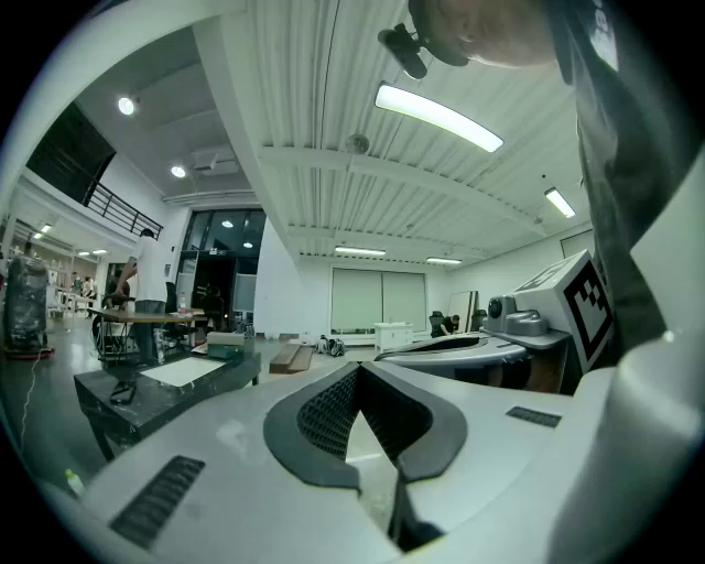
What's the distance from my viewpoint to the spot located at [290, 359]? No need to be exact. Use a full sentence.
The distance from the camera to the spot located at [290, 359] is 3.1 m.
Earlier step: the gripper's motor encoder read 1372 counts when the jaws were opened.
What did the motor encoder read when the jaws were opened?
1372 counts
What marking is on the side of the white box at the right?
It has a black-and-white square marker pattern, like a fiducial tag.
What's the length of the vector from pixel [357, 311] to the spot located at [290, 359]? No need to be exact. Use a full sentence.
Taking depth into account, pixel [357, 311] and the spot located at [290, 359] are 2.6 m apart.
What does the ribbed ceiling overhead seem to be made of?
Corrugated metal
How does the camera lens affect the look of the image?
It gives a wide fisheye view with curved lines and dark corners.
